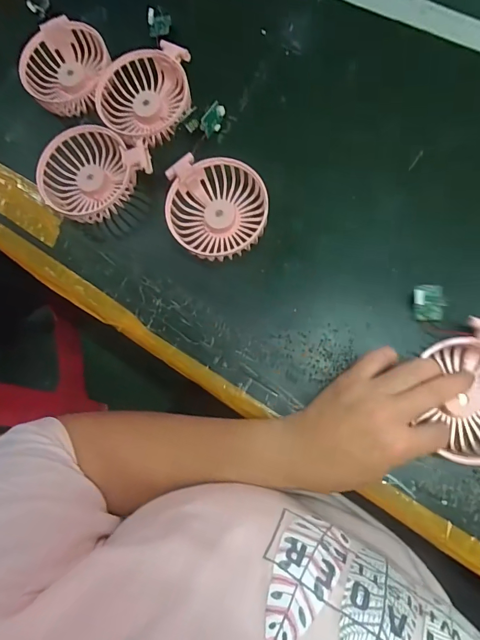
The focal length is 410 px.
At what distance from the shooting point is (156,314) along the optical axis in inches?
15.02

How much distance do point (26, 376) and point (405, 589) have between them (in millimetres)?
781

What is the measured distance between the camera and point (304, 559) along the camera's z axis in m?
0.241

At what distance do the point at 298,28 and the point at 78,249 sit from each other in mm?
313

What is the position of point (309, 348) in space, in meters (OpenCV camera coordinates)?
(0.061, 0.025, 0.359)

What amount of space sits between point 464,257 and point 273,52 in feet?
0.919

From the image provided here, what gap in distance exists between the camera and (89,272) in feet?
1.304

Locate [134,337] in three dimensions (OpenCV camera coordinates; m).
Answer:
(-0.098, 0.016, 0.384)

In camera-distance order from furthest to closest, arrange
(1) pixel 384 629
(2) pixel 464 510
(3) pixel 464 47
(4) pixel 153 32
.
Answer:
(4) pixel 153 32 > (3) pixel 464 47 > (2) pixel 464 510 > (1) pixel 384 629

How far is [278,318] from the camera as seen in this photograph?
0.367 meters

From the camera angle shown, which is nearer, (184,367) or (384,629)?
(384,629)

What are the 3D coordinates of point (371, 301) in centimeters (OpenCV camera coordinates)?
(11.5, -1.6, 35.9)

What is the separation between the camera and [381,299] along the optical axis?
1.173 feet

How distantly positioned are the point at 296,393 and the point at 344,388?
59 mm

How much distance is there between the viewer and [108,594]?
0.636 ft

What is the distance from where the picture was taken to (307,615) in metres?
0.218

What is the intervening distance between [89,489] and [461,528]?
28.5 cm

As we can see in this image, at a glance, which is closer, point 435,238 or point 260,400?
point 260,400

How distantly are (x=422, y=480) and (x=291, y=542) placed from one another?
0.139 meters

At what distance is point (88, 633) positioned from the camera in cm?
17.7

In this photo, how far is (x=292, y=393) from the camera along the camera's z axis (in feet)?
1.162

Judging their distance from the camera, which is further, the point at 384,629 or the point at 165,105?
the point at 165,105

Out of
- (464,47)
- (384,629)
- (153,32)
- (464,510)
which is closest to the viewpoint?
(384,629)
